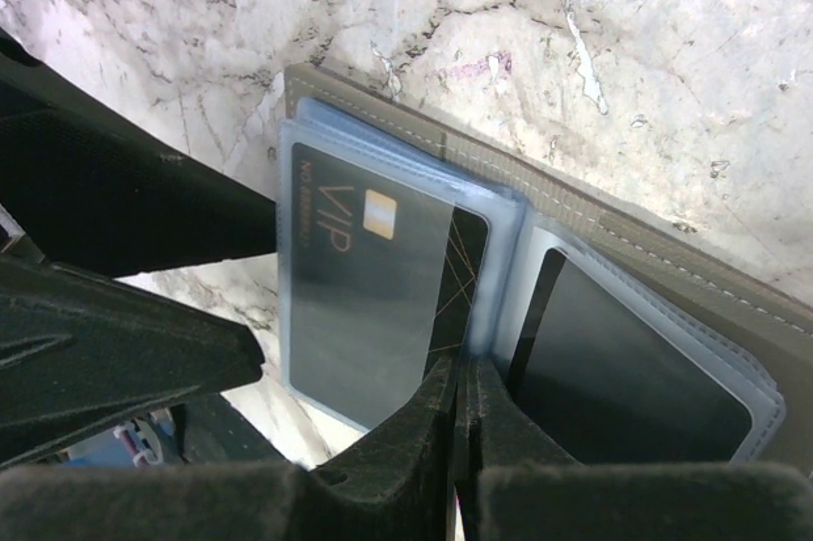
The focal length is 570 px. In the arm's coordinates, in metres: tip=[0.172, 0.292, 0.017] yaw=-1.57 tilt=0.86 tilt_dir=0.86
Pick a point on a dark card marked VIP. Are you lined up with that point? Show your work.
Dark card marked VIP: at (365, 309)
Going straight down, the gripper lands at: (483, 359)
Gap right in the image ≈ -0.025 m
Gap up in the image ≈ 0.014 m
Image right, in the arm's axes = (cos(yaw), sin(yaw)) = (cos(-1.57), sin(-1.57)) = (0.001, -1.000)
Image up, in the arm's axes = (-sin(yaw), cos(yaw)) = (1.000, 0.001)
Move = gap right * image right + gap up * image up = -0.025 * (0.001, -1.000) + 0.014 * (1.000, 0.001) = (0.014, 0.025) m
New position = tip + move = (0.172, 0.292) + (0.014, 0.025) = (0.186, 0.317) m
Length of the move = sqrt(0.014^2 + 0.025^2) = 0.029 m
Lined up (within 0.02 m)? 0.029 >= 0.02, so no
